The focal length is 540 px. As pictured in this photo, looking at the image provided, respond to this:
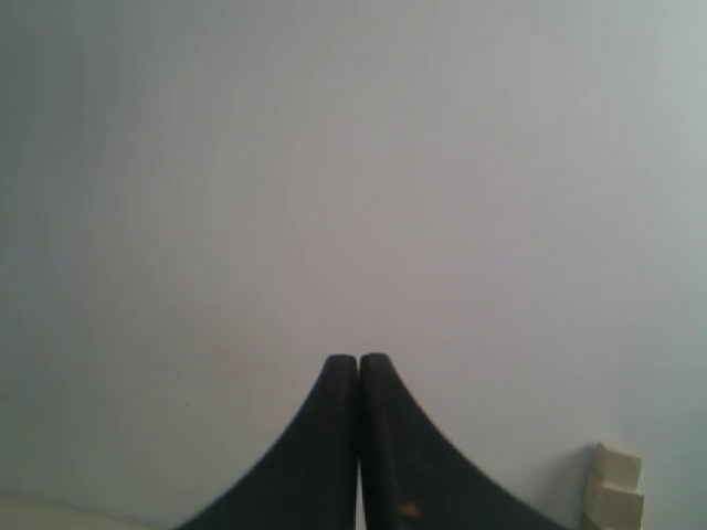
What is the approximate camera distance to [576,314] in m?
0.658

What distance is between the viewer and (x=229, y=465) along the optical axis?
69.1cm

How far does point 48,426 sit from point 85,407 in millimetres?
57

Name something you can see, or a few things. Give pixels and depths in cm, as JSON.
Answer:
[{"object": "small cream stepped block", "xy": [615, 486], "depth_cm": 62.8}]

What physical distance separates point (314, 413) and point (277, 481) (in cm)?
2.0

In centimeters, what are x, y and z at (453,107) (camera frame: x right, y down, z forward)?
(12.4, -16.5, 66.5)

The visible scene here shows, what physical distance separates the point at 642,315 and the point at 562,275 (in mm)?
101

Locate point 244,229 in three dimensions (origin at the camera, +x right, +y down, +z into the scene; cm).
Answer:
(-13.6, -1.8, 69.3)

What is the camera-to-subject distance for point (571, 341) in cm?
65.9

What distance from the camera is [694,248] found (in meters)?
0.644

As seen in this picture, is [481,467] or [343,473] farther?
[481,467]

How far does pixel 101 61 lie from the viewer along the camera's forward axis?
699mm

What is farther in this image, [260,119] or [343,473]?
[260,119]

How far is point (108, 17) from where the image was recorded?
696 mm

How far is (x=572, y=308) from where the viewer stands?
659mm

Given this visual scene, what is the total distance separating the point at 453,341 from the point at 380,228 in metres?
0.166

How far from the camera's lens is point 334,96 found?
67.5 centimetres
